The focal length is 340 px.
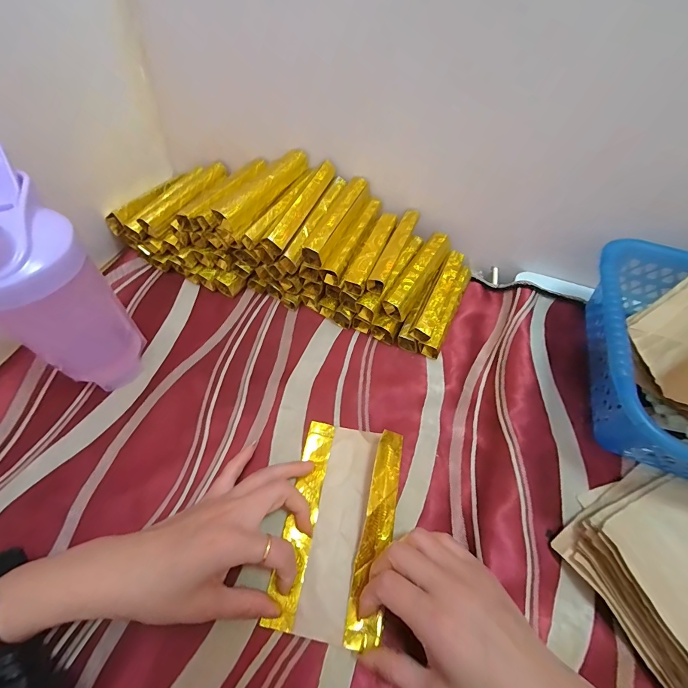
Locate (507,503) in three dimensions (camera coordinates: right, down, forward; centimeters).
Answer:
(13.7, 13.4, 28.4)

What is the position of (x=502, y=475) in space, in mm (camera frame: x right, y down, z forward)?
(137, 113, 294)

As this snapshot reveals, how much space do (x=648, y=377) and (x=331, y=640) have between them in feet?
1.081

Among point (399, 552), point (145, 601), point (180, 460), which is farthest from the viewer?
point (180, 460)

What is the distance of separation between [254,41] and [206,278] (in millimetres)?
556

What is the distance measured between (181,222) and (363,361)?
250 mm

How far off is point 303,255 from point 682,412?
1.190 feet

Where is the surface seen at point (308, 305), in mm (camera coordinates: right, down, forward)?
(-41, -45, 403)

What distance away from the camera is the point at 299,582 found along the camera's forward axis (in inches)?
10.00

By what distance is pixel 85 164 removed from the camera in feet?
1.265

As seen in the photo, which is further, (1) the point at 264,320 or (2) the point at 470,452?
(1) the point at 264,320

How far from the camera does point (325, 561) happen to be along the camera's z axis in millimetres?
263

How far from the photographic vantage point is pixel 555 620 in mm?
240

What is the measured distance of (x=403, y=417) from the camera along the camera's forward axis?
1.074 feet

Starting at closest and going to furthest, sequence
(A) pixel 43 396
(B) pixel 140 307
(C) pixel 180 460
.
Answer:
(C) pixel 180 460 → (A) pixel 43 396 → (B) pixel 140 307

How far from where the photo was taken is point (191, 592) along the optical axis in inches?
8.33

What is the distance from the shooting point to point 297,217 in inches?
14.24

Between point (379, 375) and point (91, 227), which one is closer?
point (379, 375)

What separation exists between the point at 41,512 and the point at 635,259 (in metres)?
0.602

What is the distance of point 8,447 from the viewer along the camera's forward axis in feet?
0.978

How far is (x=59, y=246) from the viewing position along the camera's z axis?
23.2cm

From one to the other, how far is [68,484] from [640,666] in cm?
44.1

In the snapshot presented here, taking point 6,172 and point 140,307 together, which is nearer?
point 6,172
